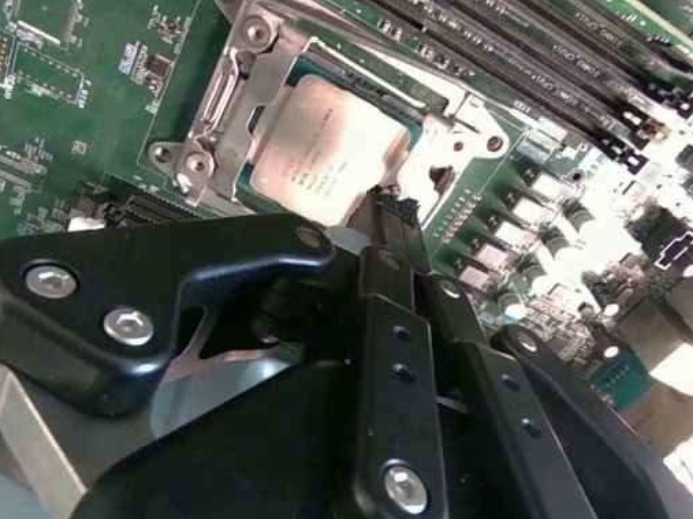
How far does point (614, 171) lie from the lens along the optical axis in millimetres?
183

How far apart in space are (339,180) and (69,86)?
9.0cm

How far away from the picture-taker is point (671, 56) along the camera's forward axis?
0.509ft

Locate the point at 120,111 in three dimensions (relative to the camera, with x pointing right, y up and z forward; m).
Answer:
(-0.072, 0.047, 0.172)

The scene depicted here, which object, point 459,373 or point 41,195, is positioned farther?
point 41,195

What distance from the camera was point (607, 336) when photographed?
212 mm

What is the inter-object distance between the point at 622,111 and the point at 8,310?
0.561 feet

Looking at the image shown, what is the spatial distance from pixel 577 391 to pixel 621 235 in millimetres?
110

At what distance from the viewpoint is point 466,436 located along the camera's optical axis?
0.285ft

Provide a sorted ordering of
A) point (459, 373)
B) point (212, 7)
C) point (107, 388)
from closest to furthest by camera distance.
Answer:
point (107, 388) < point (459, 373) < point (212, 7)

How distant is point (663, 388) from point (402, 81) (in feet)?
0.53

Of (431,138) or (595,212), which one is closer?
(431,138)

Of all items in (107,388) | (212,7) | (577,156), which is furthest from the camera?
(577,156)

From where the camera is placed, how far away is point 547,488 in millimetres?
73

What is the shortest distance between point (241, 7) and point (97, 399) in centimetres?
12.2

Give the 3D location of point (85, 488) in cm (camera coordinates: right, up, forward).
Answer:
(-3.0, -2.6, 6.1)

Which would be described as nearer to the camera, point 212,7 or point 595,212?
point 212,7

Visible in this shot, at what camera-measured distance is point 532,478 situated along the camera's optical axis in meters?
0.07

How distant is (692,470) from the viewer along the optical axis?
19.3 cm

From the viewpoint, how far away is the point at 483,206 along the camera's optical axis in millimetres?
189

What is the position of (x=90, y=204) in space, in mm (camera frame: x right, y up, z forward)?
(-80, 17, 169)

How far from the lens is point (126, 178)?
184 millimetres
